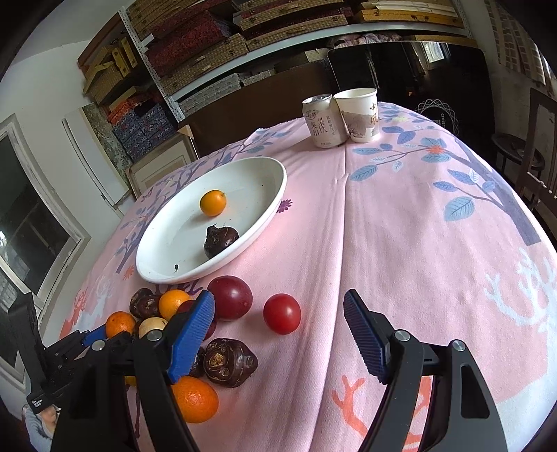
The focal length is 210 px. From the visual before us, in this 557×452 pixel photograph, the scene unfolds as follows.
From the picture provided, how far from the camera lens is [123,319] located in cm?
19.1

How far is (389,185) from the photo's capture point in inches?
8.41

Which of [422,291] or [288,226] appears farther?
[288,226]

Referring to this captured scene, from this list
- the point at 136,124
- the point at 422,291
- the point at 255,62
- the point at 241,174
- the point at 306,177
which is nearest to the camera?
the point at 422,291

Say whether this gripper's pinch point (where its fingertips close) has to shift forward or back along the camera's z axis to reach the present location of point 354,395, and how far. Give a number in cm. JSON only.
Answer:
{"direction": "back", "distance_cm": 2.8}

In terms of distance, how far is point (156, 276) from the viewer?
0.755 feet

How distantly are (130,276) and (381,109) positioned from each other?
602 millimetres

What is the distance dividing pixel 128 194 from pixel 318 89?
1.46 m

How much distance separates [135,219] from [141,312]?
0.42 m

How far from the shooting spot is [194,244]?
0.28 m

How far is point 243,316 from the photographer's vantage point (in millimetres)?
180

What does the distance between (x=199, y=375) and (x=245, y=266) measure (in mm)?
121

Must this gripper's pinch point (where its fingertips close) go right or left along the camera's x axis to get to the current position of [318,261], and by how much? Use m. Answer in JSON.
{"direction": "right", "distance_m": 0.033}

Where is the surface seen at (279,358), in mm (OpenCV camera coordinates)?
(-1, 90, 141)

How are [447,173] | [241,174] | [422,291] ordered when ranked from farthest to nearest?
[241,174], [447,173], [422,291]

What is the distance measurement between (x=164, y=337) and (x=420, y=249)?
0.18 meters

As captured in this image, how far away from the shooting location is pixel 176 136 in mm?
1065

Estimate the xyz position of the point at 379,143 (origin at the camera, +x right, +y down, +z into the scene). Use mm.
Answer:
(155, -146, 286)

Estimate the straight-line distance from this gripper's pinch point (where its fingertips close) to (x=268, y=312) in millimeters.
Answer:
29

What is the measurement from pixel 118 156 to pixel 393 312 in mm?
1808

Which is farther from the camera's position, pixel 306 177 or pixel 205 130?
pixel 205 130

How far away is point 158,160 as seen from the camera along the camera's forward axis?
45.52 inches

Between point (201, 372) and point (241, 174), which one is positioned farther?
point (241, 174)

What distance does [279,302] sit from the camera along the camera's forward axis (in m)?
0.15

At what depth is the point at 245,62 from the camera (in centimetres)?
82.5

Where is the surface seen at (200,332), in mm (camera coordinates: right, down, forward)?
(-37, 45, 89)

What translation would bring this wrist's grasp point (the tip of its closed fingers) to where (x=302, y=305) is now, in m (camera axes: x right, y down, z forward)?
(0.017, 0.019, 0.036)
